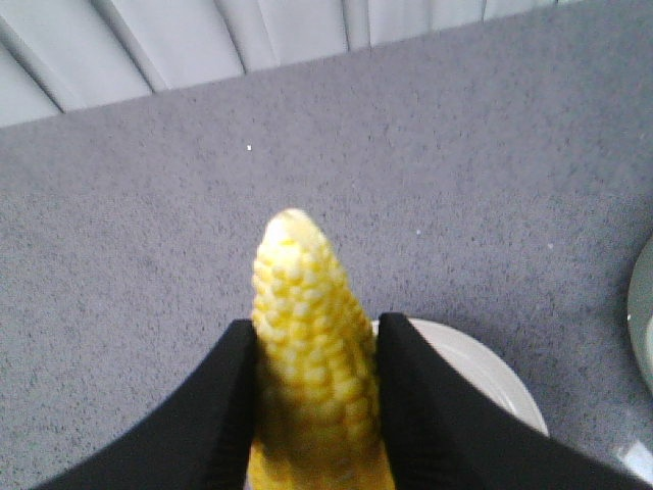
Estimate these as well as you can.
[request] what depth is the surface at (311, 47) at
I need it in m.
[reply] Approximately 0.602 m.
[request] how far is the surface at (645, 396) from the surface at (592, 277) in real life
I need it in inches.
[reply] Approximately 3.8 in.
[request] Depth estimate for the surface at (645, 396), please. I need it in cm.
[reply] Approximately 37.9 cm.
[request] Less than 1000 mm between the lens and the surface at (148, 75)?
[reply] Yes.
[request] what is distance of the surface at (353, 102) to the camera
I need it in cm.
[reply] Approximately 56.6 cm.
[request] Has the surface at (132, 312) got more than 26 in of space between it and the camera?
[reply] No.
